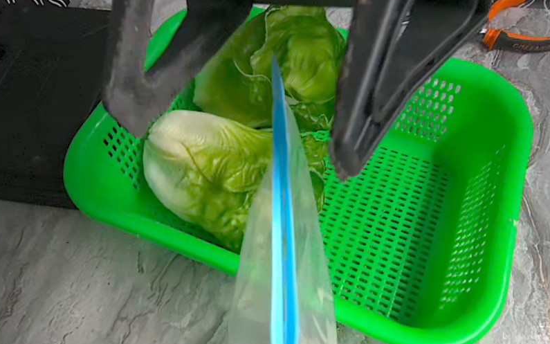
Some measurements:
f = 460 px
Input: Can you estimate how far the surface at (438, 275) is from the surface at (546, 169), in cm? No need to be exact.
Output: 18 centimeters
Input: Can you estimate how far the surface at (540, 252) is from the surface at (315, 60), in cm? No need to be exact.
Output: 28 centimeters
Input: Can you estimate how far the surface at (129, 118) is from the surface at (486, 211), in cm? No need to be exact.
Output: 33 centimeters
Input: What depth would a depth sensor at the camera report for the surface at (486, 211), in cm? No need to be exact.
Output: 38 centimeters
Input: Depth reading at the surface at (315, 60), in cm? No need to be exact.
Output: 43 centimeters
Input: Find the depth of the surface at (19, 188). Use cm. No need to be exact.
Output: 47 centimeters
